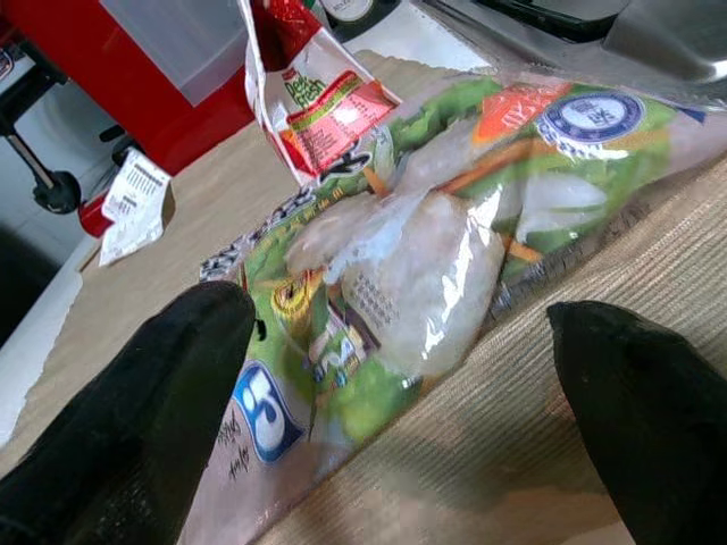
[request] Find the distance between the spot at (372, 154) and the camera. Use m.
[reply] 0.155 m
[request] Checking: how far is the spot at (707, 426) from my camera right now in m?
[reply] 0.059 m
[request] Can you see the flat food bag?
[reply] yes
